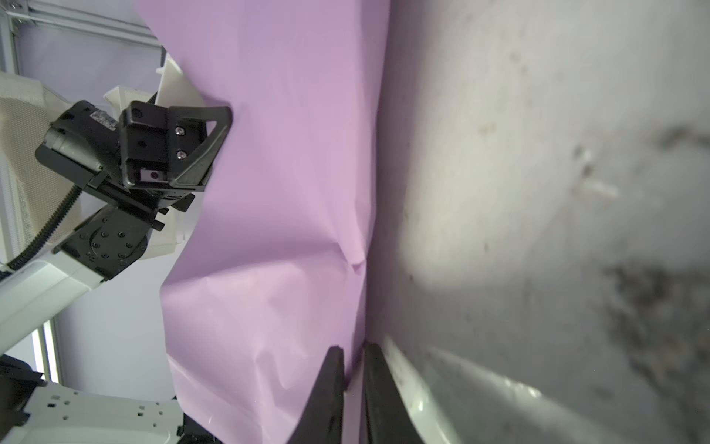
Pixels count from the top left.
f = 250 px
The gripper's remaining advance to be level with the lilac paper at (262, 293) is 3.6 cm.
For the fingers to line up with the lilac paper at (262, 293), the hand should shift 4.4 cm left.
